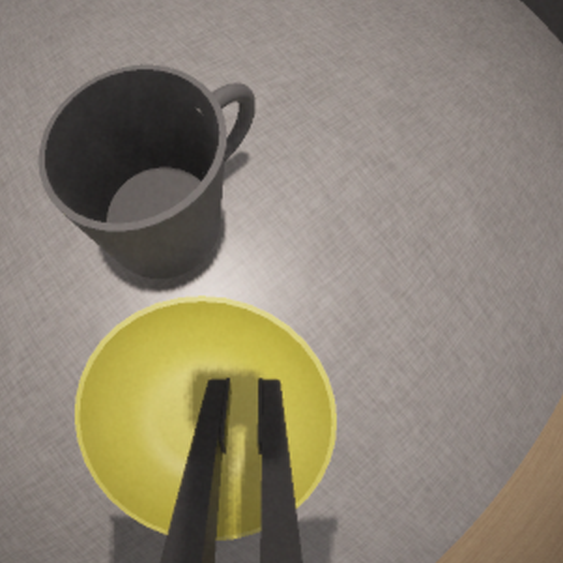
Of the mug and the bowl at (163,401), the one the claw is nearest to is the bowl.
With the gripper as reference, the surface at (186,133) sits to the left.
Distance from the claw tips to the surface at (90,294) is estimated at 135 millimeters.
